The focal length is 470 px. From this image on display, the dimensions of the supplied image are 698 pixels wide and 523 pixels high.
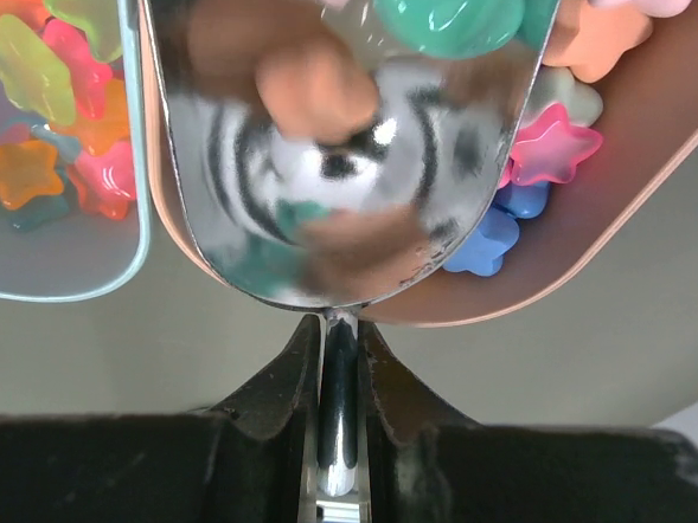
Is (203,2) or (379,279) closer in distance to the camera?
(203,2)

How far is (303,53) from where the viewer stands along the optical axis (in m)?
0.08

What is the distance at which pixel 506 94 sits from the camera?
0.261 ft

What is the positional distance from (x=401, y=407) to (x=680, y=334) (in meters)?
0.19

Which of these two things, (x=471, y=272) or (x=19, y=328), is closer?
(x=471, y=272)

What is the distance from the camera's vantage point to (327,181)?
89mm

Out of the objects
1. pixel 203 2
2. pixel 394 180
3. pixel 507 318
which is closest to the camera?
pixel 203 2

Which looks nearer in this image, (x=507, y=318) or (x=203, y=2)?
(x=203, y=2)

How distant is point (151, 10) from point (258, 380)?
0.223ft

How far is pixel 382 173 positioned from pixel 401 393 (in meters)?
0.04

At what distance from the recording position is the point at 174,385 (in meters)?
0.25

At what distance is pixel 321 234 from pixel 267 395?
0.03 m

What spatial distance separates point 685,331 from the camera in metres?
0.21

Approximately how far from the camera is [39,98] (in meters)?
0.11

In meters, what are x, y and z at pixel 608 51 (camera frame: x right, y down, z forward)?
(0.053, -0.043, 0.094)

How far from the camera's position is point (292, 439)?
63mm

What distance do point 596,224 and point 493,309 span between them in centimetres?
3.4

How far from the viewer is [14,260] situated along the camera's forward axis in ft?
0.41

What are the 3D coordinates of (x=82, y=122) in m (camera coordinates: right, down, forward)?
(-0.064, -0.034, 0.111)

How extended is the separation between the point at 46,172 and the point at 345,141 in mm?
90

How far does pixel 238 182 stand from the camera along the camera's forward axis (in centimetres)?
8.6

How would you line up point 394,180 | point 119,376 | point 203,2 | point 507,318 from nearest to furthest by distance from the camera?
point 203,2, point 394,180, point 507,318, point 119,376

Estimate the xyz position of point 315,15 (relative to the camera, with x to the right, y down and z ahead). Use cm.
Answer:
(-0.5, -3.9, 7.4)
